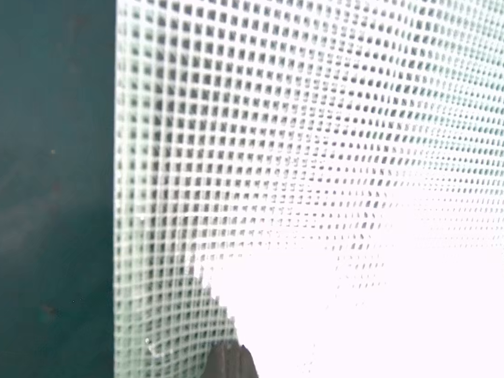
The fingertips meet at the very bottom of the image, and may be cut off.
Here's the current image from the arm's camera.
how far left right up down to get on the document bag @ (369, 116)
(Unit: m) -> right: 0.038 / up: 0.067
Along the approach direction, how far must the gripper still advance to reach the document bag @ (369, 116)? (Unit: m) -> 0.025
